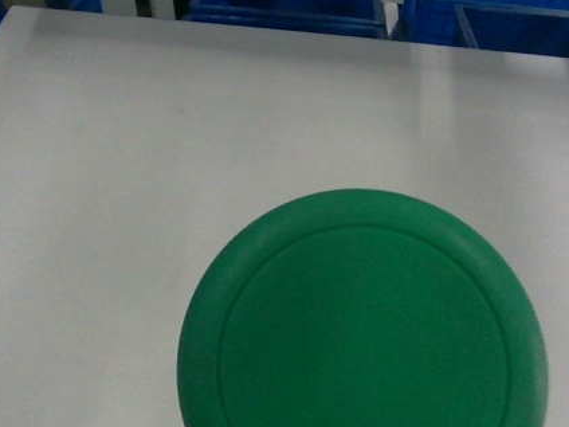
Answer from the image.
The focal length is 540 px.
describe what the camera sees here A large round green disc with a raised rim is in front of a plain whitish surface, with blue objects along the top edge.
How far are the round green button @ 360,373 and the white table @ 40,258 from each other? 29 cm
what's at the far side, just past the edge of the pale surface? blue plastic-looking objects
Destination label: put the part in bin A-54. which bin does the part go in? The part goes in bin A-54.
